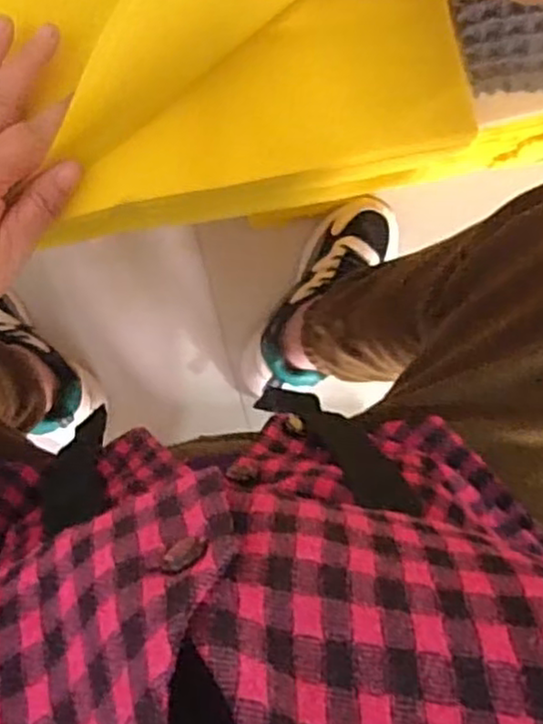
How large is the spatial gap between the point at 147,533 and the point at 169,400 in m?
0.600

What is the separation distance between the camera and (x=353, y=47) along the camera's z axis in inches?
13.30

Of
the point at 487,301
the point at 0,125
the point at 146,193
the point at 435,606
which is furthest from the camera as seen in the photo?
the point at 487,301

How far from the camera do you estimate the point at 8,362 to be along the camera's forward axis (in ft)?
2.055

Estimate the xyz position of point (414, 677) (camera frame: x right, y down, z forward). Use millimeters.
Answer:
(33, 76, 190)

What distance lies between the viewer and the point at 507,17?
415 millimetres

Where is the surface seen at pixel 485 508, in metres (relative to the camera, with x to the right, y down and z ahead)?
(0.109, 0.074, 0.402)

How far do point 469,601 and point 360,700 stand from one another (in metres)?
0.043

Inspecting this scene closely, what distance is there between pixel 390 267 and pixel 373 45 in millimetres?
284

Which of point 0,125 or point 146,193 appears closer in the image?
point 0,125

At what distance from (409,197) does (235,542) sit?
2.507 ft

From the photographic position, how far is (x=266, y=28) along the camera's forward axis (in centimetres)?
32.7

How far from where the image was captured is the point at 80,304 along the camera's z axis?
829 mm

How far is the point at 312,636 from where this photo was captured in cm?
19.7

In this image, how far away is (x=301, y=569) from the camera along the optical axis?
0.213m

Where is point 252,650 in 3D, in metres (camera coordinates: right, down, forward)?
(-0.006, 0.073, 0.190)

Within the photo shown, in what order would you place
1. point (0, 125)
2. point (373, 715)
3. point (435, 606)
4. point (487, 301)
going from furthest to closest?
point (487, 301)
point (0, 125)
point (435, 606)
point (373, 715)

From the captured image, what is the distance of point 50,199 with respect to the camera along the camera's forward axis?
30.9 cm

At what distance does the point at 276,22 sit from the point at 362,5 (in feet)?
0.142

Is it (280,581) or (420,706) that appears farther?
(280,581)

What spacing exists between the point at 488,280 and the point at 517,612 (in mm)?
324

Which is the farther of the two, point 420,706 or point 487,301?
point 487,301

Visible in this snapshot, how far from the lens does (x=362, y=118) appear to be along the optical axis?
1.144ft
